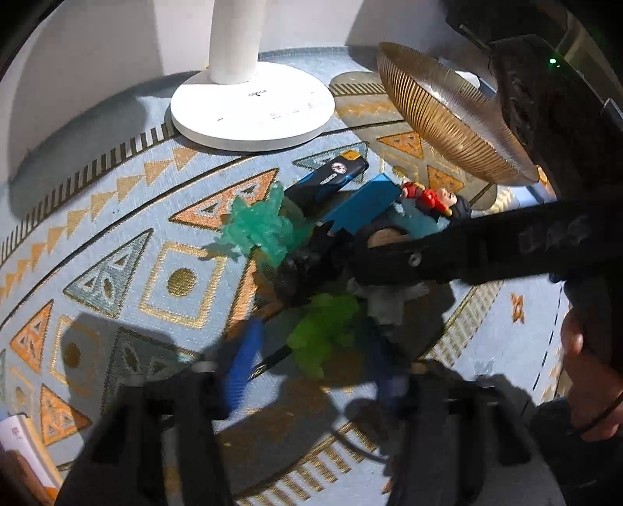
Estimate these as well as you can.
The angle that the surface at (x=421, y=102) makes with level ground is 66°.
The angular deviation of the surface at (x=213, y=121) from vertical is 89°.
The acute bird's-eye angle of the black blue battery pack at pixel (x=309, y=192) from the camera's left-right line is 48°.
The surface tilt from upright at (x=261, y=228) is 81°.
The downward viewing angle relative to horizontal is 63°.
